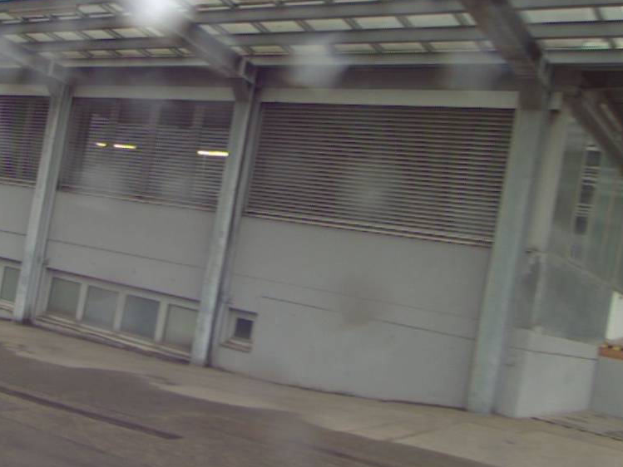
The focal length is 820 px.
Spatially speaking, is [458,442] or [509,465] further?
[458,442]

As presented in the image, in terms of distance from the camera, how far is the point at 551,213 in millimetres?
12147

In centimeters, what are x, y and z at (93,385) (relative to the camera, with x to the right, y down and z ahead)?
(-261, 177, 956)

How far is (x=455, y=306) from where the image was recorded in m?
12.2

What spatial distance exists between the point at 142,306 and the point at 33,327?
260cm

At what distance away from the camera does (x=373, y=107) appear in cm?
1324

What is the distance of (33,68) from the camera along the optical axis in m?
15.4

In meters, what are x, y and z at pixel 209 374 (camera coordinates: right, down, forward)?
(-1.64, 2.19, 13.08)

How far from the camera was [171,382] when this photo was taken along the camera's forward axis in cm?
1110

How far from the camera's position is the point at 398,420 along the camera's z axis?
10302mm

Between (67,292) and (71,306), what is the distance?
0.29m

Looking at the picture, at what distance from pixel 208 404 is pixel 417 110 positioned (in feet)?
19.0

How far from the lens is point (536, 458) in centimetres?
919

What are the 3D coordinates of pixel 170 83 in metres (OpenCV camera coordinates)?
(-2.64, -2.69, 15.14)

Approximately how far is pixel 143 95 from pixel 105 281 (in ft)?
11.4

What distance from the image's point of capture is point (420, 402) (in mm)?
12164

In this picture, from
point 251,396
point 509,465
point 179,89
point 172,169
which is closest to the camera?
point 509,465

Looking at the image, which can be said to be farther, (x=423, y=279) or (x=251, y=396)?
(x=423, y=279)

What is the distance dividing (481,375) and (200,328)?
4.59 meters

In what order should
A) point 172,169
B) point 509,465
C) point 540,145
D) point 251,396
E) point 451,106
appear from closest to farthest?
1. point 509,465
2. point 251,396
3. point 540,145
4. point 451,106
5. point 172,169

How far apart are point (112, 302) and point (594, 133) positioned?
857cm

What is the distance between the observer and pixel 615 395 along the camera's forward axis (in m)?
15.5

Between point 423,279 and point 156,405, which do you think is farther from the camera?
point 423,279
